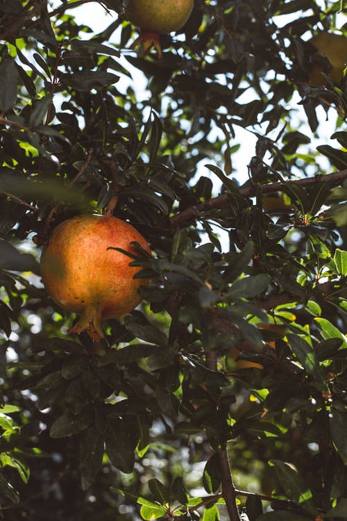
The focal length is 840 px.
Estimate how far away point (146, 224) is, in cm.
78.9
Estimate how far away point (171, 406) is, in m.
0.698
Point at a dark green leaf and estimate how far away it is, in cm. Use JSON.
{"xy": [128, 353], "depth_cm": 68.1}
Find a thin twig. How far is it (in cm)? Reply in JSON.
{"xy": [82, 168], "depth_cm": 67.1}
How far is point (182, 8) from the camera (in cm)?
83.6
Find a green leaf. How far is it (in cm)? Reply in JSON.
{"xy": [91, 456], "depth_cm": 73.2}
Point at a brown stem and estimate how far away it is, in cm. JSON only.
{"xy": [113, 187], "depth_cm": 74.8}
